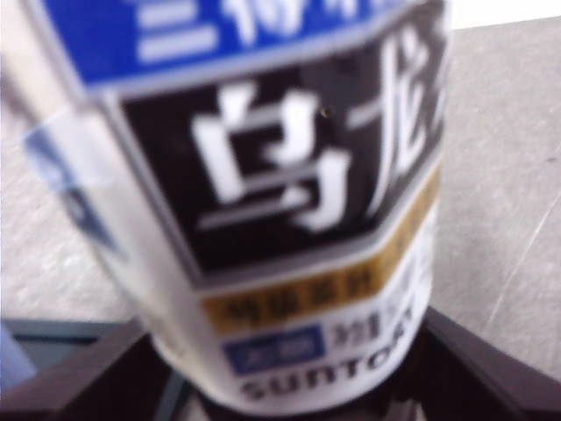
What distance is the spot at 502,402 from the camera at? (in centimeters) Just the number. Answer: 7.0
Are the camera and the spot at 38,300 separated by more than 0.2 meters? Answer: yes
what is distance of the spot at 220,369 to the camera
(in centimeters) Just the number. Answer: 6.3
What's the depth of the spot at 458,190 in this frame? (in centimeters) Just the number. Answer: 26.7
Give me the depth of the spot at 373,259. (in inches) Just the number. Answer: 2.1
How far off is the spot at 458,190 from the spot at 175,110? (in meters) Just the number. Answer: 0.260
